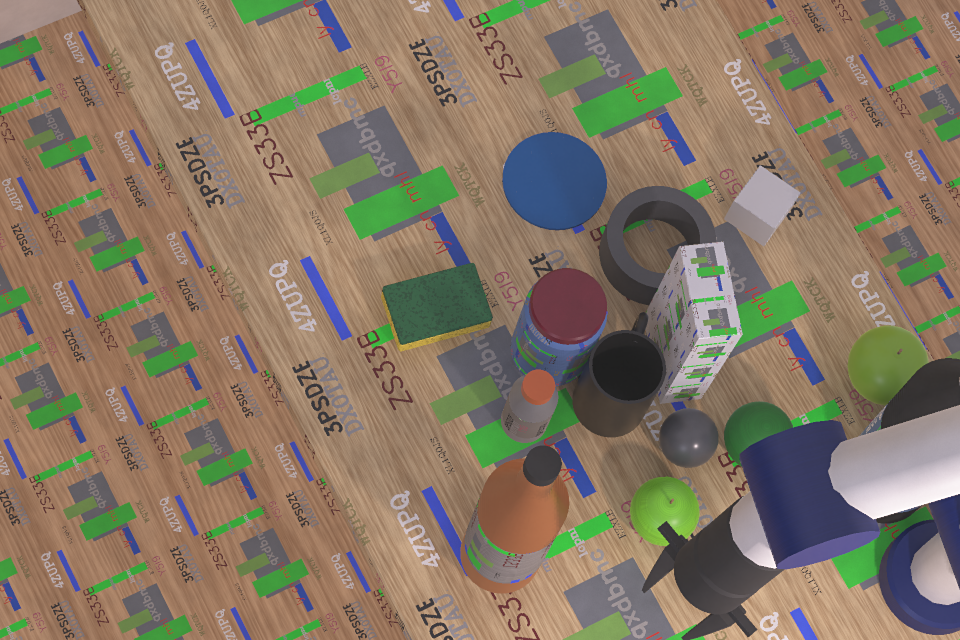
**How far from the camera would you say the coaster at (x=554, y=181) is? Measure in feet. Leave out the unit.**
7.5

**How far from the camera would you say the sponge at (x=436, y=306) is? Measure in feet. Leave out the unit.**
7.2

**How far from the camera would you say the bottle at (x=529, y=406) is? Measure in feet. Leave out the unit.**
6.9

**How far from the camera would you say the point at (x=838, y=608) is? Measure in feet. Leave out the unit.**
7.1

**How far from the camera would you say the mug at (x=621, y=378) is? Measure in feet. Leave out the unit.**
7.3

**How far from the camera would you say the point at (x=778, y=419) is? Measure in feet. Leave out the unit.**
7.1

